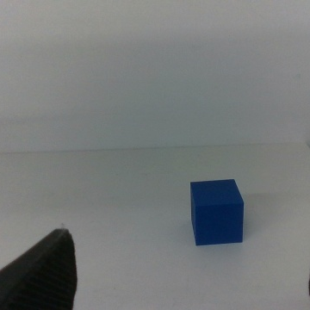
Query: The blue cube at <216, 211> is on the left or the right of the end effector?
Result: right
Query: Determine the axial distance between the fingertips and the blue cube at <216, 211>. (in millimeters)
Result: around 249 mm
